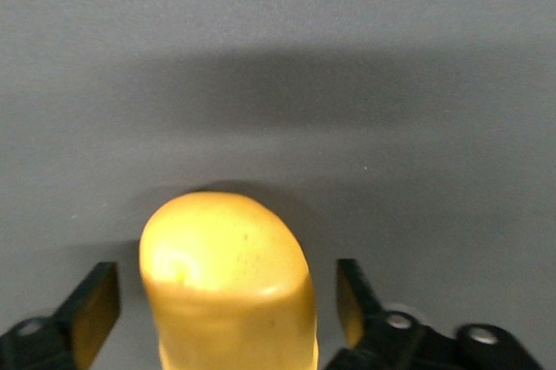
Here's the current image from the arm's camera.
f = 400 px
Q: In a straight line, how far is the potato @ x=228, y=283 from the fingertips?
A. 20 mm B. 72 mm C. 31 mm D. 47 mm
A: D
